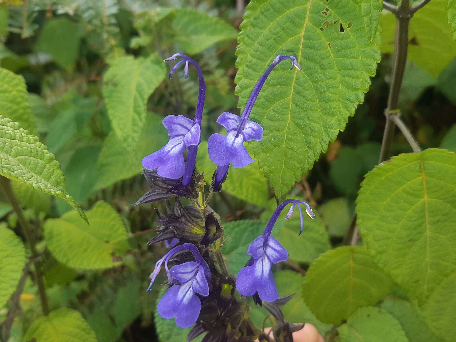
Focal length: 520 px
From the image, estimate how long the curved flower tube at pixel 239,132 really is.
4.5 cm
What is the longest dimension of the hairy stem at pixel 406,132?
1.9 cm
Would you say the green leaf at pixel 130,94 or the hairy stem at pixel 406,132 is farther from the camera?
The green leaf
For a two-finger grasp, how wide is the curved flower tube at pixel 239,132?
1.4 cm
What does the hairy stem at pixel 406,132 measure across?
0.3 cm
